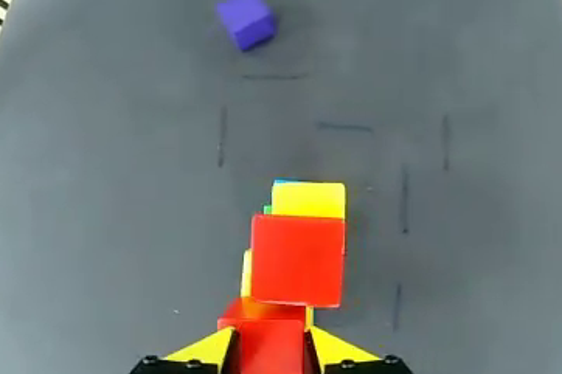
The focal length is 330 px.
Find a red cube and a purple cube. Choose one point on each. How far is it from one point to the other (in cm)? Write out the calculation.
Red cube: at (298, 250), depth ≈ 10.7 cm
Purple cube: at (247, 17), depth ≈ 19.7 cm
Offset across the image ≈ 15.0 cm
Depth offset = 19.7 - 10.7 = 9.0 cm
Total distance = √(offset across the image² + depth offset²) = √(15.0² + 9.0²) = 17.5 cm
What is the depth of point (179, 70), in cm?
23.1
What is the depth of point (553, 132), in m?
0.206
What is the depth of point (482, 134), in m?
0.213
